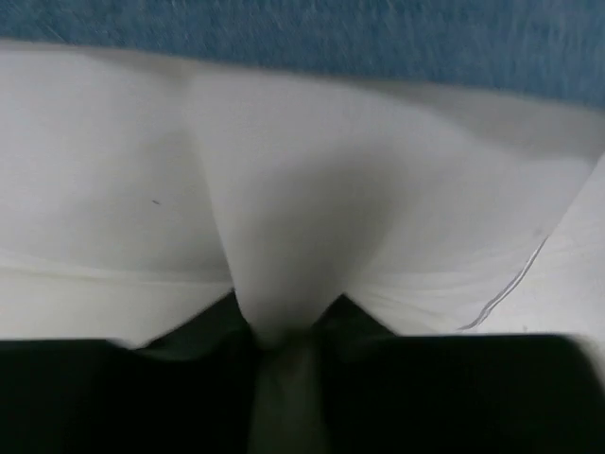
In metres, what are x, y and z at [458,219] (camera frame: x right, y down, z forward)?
(0.077, -0.006, 0.183)

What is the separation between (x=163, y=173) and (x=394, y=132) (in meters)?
0.11

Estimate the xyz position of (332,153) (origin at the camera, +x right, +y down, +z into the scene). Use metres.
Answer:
(0.013, -0.037, 0.173)

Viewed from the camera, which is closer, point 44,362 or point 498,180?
point 44,362

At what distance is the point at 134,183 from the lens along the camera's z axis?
180 millimetres

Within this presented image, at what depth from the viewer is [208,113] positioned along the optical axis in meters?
0.17

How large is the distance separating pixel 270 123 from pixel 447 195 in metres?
0.09

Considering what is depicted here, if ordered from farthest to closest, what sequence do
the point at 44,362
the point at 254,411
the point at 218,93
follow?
the point at 218,93
the point at 254,411
the point at 44,362

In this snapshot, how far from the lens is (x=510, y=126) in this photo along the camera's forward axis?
177 millimetres

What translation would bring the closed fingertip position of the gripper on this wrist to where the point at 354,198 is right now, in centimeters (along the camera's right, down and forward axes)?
(3.0, -3.3, 3.0)

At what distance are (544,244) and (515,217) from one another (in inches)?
0.87

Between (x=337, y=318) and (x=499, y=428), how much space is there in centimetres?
6.3

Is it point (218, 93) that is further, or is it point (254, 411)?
point (218, 93)

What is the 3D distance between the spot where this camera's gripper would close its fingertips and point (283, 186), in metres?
0.05

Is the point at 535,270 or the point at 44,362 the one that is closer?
the point at 44,362

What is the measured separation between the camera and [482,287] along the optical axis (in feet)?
0.64

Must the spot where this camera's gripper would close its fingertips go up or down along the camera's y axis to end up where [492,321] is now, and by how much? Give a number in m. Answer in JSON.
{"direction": "down", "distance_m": 0.032}

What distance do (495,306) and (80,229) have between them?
220mm

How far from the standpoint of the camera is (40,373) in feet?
0.10

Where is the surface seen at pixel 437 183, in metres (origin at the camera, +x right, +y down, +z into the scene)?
(0.064, -0.024, 0.180)

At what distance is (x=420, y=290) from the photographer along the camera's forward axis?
0.20 m

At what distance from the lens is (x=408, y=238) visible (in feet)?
0.61

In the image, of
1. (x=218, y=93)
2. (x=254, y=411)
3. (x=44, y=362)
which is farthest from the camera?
(x=218, y=93)

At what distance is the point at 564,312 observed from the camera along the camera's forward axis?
18.2 cm

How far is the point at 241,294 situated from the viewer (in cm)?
11.0

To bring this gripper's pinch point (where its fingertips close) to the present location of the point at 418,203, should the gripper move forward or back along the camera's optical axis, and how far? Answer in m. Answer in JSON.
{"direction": "forward", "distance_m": 0.032}

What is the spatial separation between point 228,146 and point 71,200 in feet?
0.27
